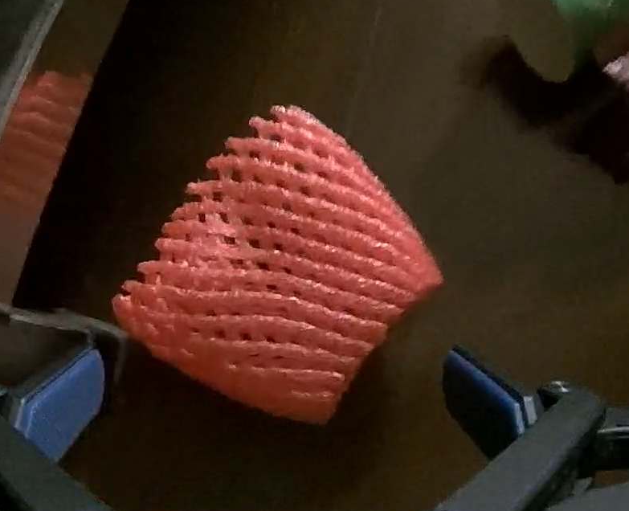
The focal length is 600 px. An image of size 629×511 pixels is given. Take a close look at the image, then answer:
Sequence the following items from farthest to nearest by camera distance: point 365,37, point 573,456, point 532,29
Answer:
1. point 365,37
2. point 532,29
3. point 573,456

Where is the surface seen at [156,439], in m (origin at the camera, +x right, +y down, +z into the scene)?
(-0.053, 0.063, 0.194)

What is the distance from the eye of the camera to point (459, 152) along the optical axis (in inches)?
7.95

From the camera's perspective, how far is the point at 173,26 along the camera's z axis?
22.3 centimetres

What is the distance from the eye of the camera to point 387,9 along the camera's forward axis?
0.218m

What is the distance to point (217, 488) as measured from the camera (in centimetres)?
18.8

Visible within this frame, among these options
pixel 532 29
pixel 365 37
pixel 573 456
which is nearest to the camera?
pixel 573 456

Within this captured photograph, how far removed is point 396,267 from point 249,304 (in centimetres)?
3.9

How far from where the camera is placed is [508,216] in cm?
19.4

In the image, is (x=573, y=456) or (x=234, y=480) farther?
(x=234, y=480)

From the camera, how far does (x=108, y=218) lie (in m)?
0.210

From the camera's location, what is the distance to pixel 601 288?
0.618ft

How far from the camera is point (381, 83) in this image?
212mm

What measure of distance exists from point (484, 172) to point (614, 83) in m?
0.057

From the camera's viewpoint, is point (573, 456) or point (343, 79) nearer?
point (573, 456)

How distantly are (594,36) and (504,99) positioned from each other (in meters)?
0.044

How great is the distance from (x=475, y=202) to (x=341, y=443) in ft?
0.293

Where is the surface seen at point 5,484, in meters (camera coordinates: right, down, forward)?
(-0.040, 0.031, 0.069)

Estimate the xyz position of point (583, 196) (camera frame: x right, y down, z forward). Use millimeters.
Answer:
(92, -19, 191)

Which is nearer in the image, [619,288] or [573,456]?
[573,456]

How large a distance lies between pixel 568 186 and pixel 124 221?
0.156m

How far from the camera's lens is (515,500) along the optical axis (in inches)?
2.75

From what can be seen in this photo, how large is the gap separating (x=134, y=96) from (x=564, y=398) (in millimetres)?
187
